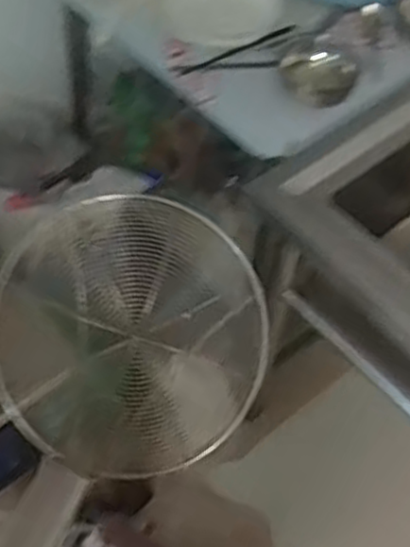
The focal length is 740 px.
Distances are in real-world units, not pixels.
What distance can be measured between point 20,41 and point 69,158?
0.280 metres

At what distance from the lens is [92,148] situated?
1.761 meters

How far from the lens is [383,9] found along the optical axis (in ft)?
4.360

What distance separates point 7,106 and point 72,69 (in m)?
0.177

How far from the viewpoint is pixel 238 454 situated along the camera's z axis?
5.276ft

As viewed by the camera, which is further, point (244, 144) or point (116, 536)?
point (116, 536)

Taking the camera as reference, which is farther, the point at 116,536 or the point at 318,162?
the point at 116,536

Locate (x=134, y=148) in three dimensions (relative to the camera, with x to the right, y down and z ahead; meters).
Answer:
(-0.170, -0.300, 1.764)

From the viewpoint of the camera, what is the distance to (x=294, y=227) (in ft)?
3.458

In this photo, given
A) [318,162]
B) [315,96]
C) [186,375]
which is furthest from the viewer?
[186,375]

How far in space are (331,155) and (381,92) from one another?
0.180m

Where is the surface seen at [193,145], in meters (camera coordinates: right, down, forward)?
(-0.031, -0.329, 1.897)

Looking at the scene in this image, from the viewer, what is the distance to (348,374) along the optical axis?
5.315 ft

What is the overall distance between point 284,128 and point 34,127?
73.7 cm

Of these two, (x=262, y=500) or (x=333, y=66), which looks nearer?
(x=333, y=66)

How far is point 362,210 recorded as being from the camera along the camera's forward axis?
1.332 m

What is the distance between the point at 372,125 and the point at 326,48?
0.155m

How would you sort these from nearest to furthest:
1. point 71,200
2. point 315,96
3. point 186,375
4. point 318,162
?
1. point 318,162
2. point 315,96
3. point 186,375
4. point 71,200

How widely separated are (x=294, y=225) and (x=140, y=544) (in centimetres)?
73.1

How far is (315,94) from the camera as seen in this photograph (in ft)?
3.830

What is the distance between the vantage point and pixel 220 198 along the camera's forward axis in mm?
1770

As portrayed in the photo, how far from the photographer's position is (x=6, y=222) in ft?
4.841

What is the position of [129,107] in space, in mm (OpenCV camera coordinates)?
(-178, -394, 1734)
